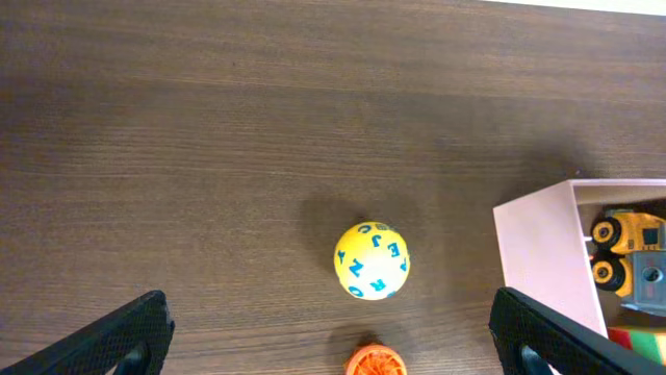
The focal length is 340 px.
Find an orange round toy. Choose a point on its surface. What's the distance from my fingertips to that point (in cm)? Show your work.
Where the fingertips would meet: at (331, 308), depth ~ 9.5 cm
Orange round toy: at (376, 359), depth ~ 28.8 cm
Forward = object depth - fingertip depth = 28.8 - 9.5 = 19.3 cm
Right of the fingertips ~ 3.6 cm
Down from the fingertips ~ 11.3 cm
Total distance = sqrt(forward**2 + right**2 + down**2) = sqrt(19.3**2 + 3.6**2 + 11.3**2) = 22.7 cm
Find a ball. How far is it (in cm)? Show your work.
Location: (370, 258)
Edge pixels: (372, 222), (372, 299)
Apparent size = 299 - 222 = 77 px
Actual size ~ 6.3 cm
Distance from the camera = focal length * actual size / apparent size = 340 * 6.3 / 77 = 27.8 cm
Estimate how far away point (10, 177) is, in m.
0.31
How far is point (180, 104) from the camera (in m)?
0.35
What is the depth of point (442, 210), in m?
0.36
